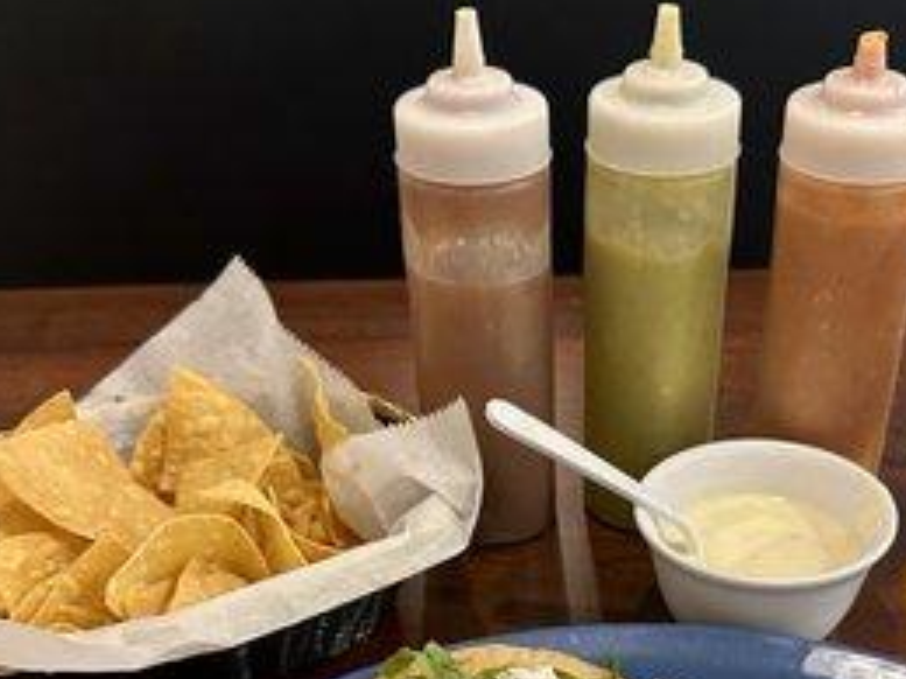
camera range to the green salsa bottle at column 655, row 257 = 83.6 cm
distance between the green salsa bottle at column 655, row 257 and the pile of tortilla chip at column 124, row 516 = 22.8 cm
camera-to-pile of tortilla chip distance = 83.8 cm
